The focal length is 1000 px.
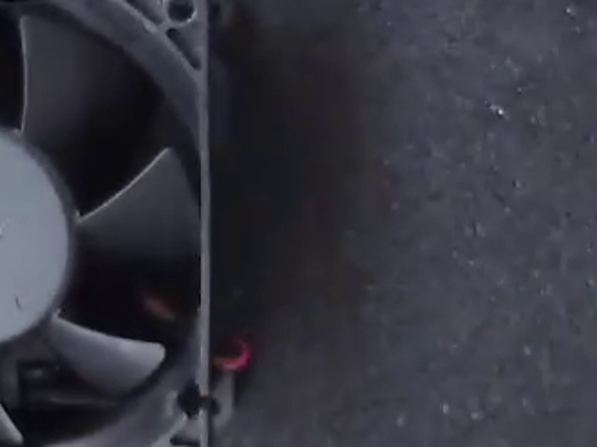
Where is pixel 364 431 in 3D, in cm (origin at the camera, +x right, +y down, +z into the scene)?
(1.4, 4.5, 21.2)

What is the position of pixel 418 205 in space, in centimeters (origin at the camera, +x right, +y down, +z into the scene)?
(2.4, -0.4, 20.1)

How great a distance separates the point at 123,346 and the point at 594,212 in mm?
97

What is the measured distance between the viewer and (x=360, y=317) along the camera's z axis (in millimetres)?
207

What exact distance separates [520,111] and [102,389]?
0.326 feet

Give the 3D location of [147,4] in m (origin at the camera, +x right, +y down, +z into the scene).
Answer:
(-0.026, -0.038, 0.167)

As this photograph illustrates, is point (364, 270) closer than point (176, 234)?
No

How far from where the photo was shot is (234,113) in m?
0.199

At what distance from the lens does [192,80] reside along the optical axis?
170 mm

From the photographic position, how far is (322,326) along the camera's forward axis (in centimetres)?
20.8

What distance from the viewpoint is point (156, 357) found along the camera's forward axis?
0.600ft

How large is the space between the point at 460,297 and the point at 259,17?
7.0cm

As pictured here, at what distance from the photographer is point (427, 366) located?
207mm

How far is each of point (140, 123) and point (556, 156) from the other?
82 mm

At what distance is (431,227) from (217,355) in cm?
5.1

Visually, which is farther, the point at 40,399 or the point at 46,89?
the point at 40,399

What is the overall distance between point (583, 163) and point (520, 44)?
2.7cm

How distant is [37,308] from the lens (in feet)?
0.582

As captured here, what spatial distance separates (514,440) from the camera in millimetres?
209

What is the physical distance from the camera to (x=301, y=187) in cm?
20.2

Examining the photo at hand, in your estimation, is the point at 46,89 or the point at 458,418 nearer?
the point at 46,89
